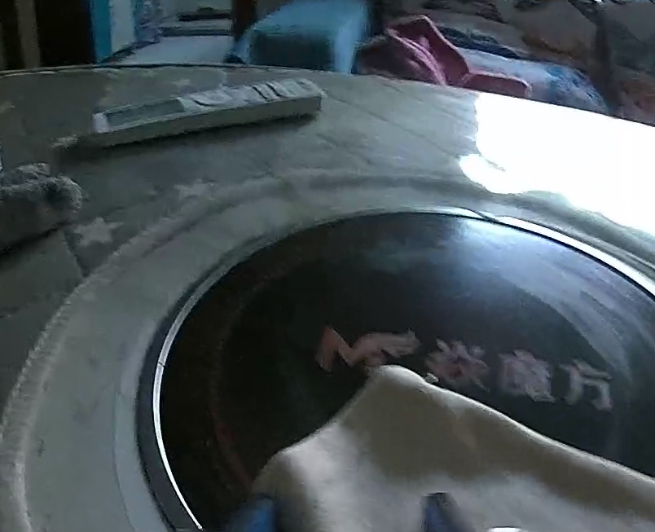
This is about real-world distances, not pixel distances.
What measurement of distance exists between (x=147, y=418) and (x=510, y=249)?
0.19m

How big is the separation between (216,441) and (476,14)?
1610mm

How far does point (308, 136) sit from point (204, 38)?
324.8 cm

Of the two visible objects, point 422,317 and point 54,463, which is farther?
point 422,317

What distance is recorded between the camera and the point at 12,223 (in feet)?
0.88

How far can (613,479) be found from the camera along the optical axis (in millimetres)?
167

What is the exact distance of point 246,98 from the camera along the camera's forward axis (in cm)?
40.1

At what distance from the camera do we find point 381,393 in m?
0.19

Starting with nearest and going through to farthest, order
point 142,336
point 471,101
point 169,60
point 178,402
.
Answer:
point 178,402, point 142,336, point 471,101, point 169,60

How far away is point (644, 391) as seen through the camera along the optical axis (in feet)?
0.69

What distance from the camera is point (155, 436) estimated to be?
18.7cm

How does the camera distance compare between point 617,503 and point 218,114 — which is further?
point 218,114

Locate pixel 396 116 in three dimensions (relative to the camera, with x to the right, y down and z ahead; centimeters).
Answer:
(4.8, -10.8, 42.6)

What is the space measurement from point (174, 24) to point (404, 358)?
12.811 ft

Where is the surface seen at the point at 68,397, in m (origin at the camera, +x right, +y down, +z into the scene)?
(-0.093, 0.044, 0.198)

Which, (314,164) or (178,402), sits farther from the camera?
(314,164)

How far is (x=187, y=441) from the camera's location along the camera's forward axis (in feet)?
0.61

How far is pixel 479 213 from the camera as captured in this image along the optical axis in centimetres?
31.4

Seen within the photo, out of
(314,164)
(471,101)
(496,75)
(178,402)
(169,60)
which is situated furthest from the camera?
(169,60)

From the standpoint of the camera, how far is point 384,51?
1.38 meters

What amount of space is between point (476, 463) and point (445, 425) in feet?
0.05

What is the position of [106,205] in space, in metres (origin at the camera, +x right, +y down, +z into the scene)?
(-0.118, -0.035, 0.311)

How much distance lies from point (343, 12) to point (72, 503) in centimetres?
140.1
